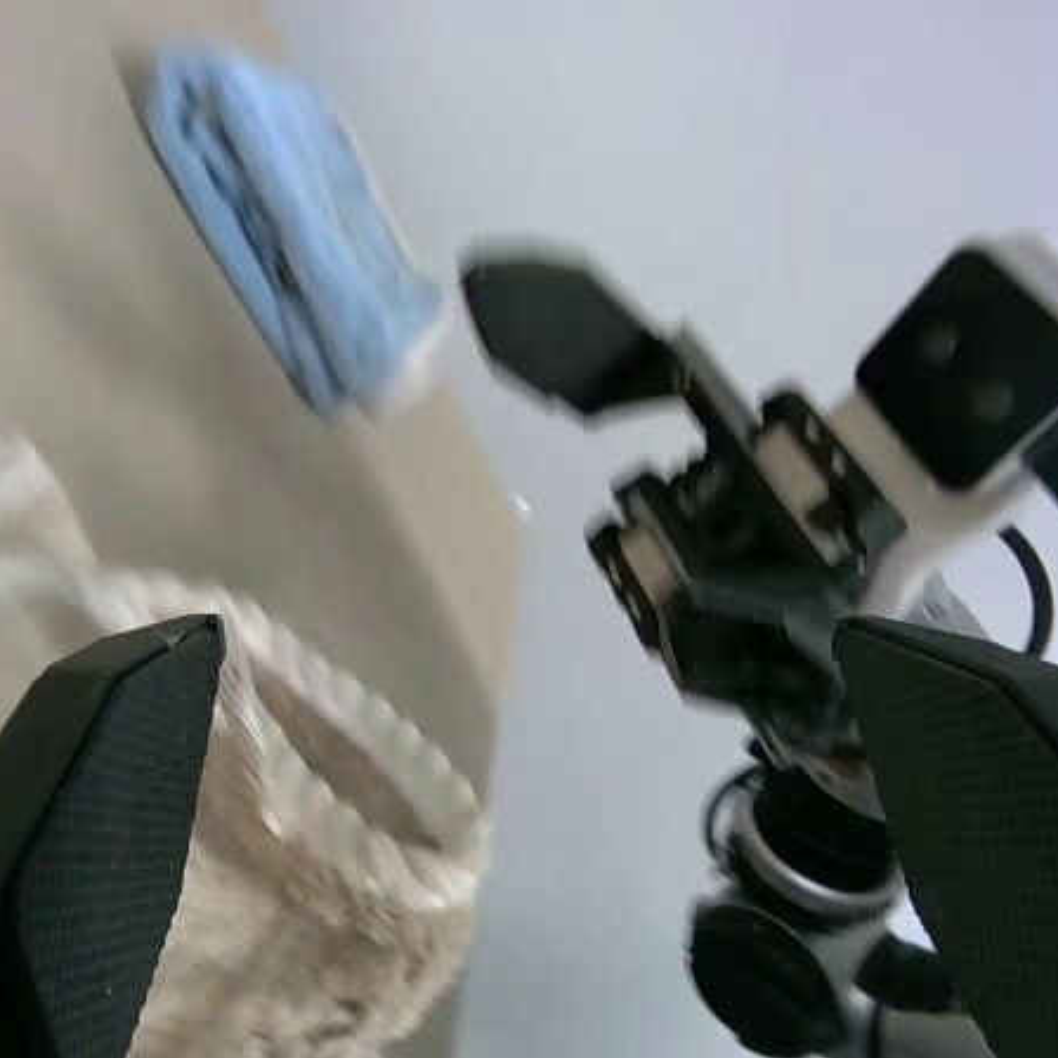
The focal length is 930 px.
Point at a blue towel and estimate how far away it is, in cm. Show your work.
Position in the image: (268, 171)
Endpoints: (194, 50), (403, 399)
Span in the image = √((403 - 194)² + (399 - 50)²) = 407 px
True span ≈ 16.6 cm
Depth = focal length × true span / span in the image = 930 × 16.6 / 407 = 37.9 cm
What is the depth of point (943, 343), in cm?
20.2
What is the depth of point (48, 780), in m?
0.067
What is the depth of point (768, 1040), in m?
0.367
